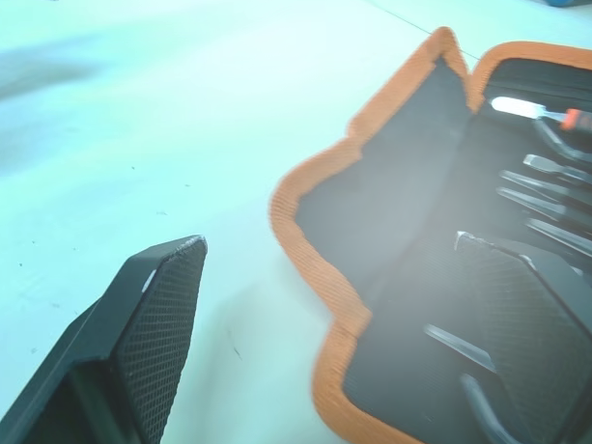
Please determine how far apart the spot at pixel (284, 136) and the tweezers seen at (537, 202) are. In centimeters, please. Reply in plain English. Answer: Close to 11.3 cm.
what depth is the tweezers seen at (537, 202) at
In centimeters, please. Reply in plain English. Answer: About 15.5 cm from the camera.
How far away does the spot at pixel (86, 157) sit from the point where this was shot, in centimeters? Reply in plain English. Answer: The spot at pixel (86, 157) sits about 16.9 cm away.
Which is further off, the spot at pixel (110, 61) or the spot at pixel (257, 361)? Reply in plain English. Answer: Probably the spot at pixel (110, 61).
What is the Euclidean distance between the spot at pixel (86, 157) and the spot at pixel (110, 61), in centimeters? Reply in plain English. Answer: I'd say 8.8 cm.
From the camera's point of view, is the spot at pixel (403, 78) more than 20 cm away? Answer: no
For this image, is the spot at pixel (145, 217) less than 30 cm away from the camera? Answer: yes
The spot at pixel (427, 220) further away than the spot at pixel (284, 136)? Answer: no
